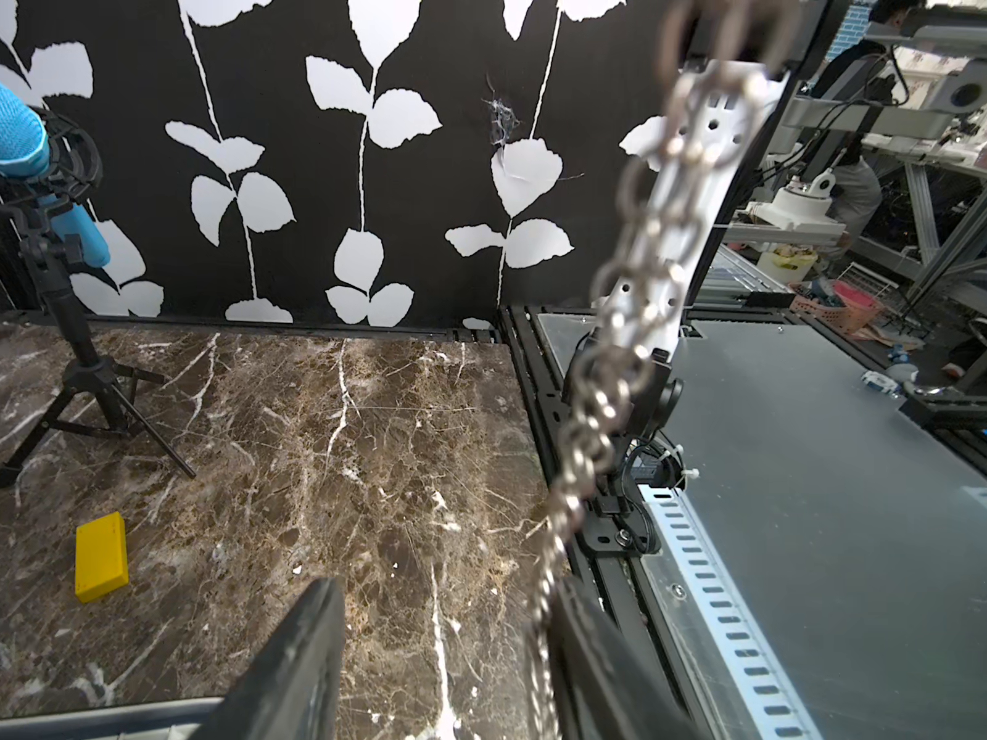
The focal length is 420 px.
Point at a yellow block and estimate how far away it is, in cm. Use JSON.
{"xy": [102, 559], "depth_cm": 31.8}
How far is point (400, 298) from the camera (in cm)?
67.9
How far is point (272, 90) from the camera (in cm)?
51.7
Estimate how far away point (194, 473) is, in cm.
39.6
